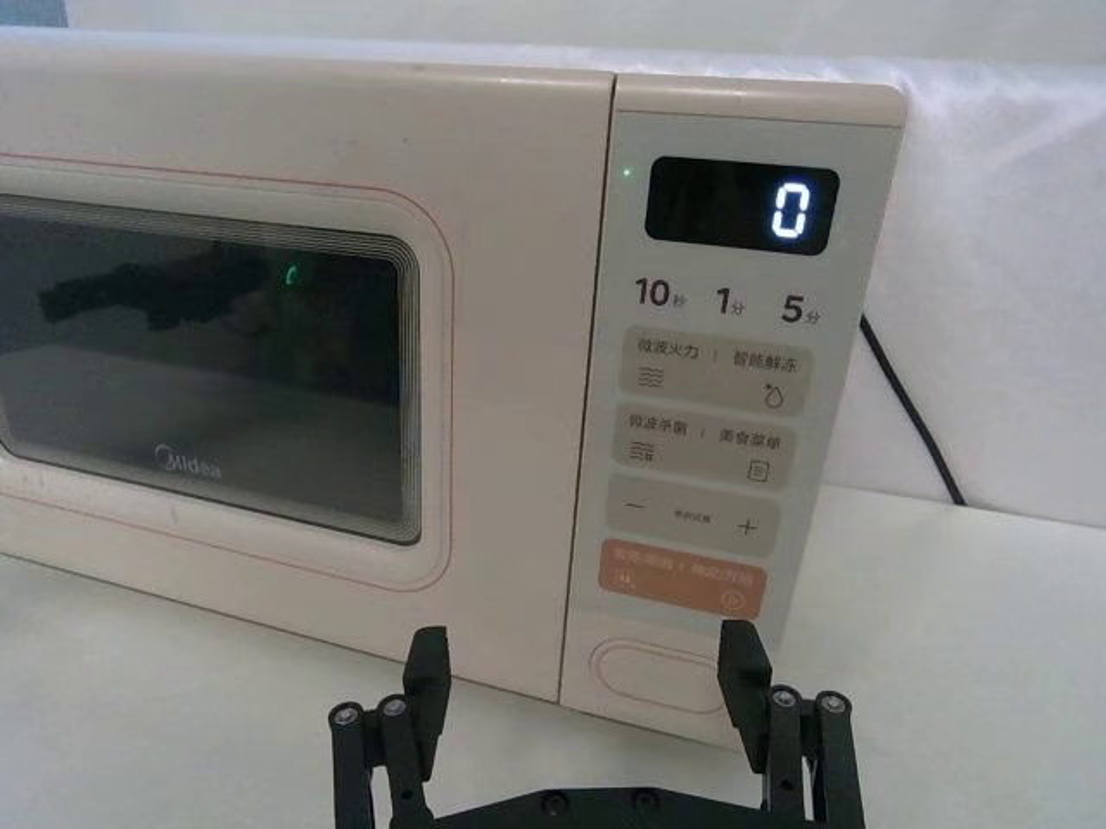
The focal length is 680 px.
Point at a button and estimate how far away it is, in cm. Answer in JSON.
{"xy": [728, 522], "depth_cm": 23.4}
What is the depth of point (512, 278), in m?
0.225
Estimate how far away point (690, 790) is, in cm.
27.0
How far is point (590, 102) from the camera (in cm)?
19.9
